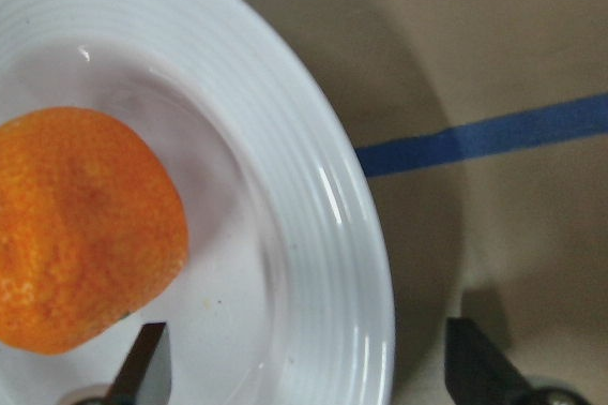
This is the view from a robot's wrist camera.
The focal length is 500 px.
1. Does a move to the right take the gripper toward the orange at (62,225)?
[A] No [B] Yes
A
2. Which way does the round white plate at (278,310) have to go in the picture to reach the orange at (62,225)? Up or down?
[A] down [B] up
B
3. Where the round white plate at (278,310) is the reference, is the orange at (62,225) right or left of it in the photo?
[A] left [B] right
A
